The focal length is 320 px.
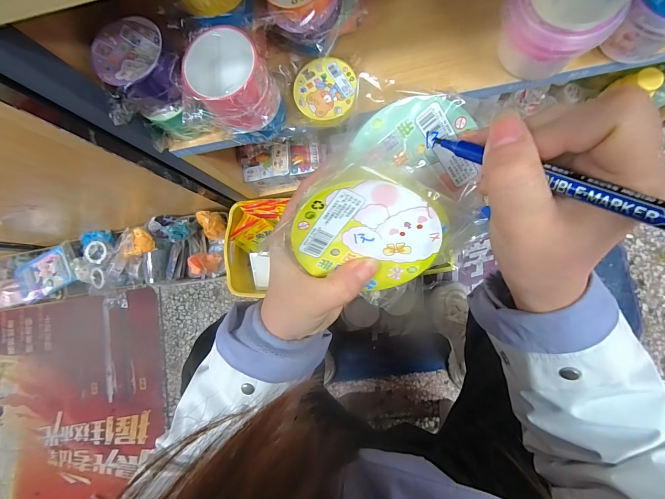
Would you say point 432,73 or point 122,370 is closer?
point 432,73

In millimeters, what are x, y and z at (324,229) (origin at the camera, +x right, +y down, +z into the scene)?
(-4, -11, 178)

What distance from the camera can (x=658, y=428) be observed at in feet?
0.68

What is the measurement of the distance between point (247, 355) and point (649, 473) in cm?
27.5

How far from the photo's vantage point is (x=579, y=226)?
139 mm

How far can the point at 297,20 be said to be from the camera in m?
0.35

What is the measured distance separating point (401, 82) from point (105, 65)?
35.4 centimetres

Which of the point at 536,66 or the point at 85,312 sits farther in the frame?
the point at 85,312

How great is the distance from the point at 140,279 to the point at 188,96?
0.62 m

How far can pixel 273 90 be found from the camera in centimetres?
39.4

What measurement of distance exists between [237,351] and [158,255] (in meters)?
0.67

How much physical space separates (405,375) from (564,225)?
713mm

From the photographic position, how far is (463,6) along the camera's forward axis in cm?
41.9

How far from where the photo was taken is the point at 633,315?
72.3 cm

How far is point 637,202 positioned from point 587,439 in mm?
196

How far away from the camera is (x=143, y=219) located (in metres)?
0.80

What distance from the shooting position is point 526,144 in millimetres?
132

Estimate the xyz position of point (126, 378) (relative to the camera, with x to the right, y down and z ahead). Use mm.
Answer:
(-572, 358, 880)

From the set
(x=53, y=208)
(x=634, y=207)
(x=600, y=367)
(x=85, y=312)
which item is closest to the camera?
(x=634, y=207)

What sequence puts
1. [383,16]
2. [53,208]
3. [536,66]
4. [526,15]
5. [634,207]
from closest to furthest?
[634,207] → [526,15] → [536,66] → [383,16] → [53,208]

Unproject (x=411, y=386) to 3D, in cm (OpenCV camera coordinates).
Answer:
(19.3, 33.3, 77.1)

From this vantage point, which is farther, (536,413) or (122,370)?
(122,370)

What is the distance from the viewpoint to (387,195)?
15.8cm
